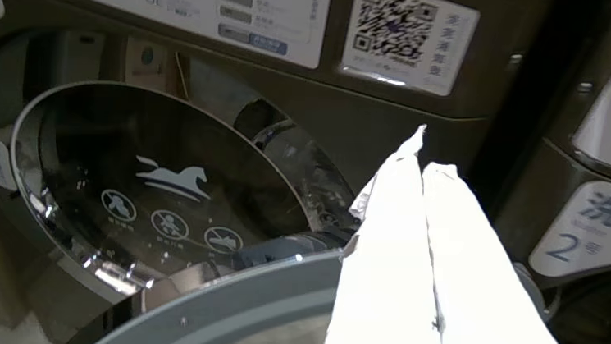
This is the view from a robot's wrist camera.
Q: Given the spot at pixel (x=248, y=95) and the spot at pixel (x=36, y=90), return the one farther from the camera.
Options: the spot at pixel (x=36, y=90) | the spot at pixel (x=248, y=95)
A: the spot at pixel (x=36, y=90)
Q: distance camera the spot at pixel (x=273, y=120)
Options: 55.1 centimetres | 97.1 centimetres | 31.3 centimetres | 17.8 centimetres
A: 55.1 centimetres
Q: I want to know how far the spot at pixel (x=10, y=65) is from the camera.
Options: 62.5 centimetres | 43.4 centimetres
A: 62.5 centimetres
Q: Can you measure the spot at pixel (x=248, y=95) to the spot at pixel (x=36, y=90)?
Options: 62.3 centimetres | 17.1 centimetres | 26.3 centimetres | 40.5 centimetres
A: 26.3 centimetres
